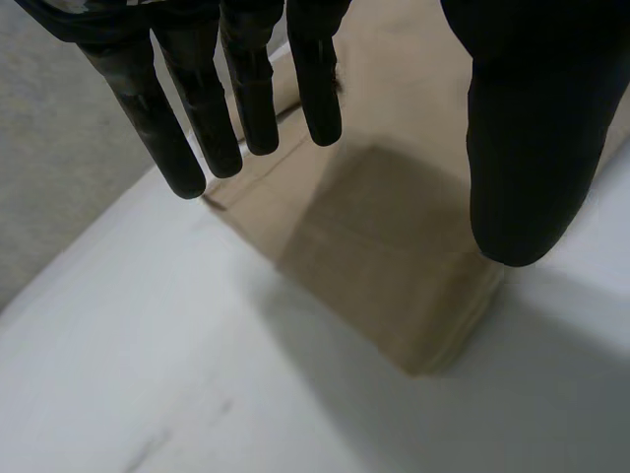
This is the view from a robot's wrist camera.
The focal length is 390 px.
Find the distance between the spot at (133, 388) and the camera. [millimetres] It's about 216 mm away.
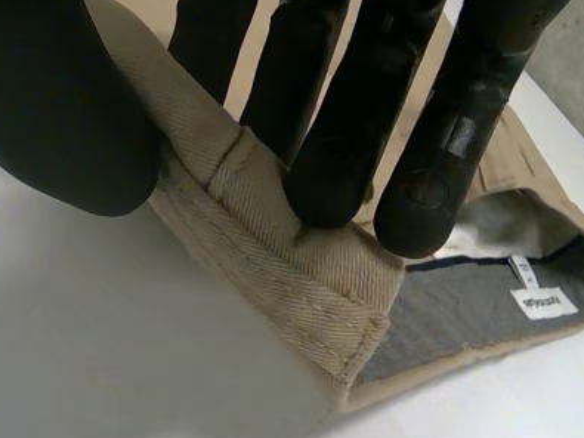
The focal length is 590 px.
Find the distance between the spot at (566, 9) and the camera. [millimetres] It's about 644 mm away.
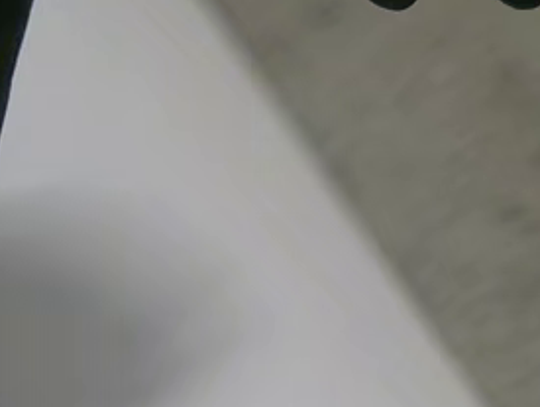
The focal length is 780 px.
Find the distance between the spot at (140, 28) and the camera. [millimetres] It's about 510 mm away.
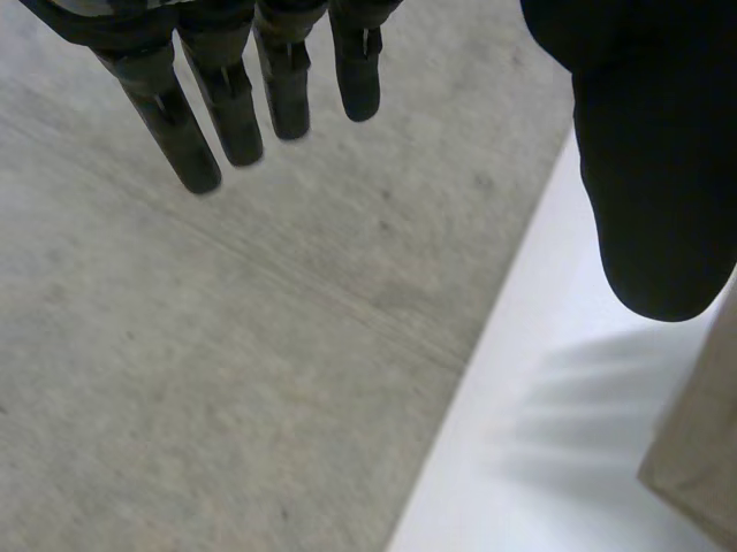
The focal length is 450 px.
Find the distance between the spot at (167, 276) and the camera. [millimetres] It's about 466 mm away.
